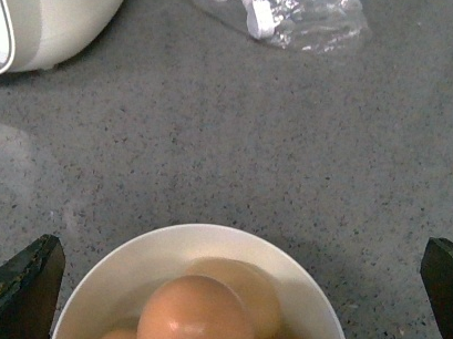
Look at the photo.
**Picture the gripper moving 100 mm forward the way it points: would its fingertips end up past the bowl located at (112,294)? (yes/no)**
Yes.

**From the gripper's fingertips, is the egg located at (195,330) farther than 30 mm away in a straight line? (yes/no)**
Yes.

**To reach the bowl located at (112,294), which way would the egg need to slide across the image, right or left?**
Left.

